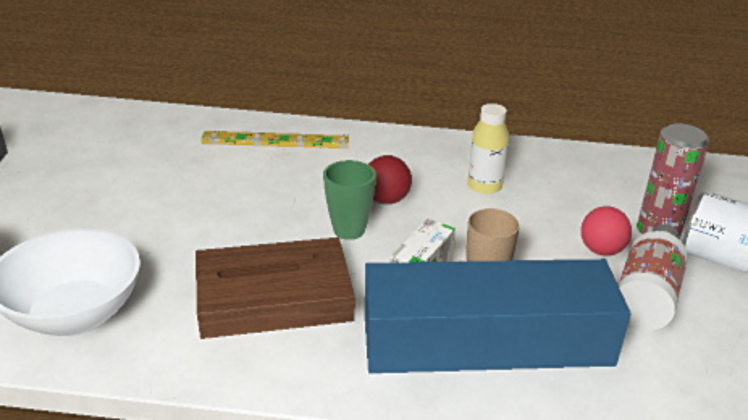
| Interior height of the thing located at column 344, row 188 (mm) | 69 millimetres |
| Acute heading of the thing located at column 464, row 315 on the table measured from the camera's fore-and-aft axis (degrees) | 86 degrees |
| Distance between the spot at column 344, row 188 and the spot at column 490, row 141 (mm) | 207 millimetres |
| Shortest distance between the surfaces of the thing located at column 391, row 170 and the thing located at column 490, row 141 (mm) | 81 millimetres |
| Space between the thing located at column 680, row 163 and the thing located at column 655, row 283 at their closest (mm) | 24 millimetres |
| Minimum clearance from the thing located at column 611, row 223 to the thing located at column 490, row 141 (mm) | 133 millimetres |
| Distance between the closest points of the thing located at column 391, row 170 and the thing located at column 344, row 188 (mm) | 24 millimetres |
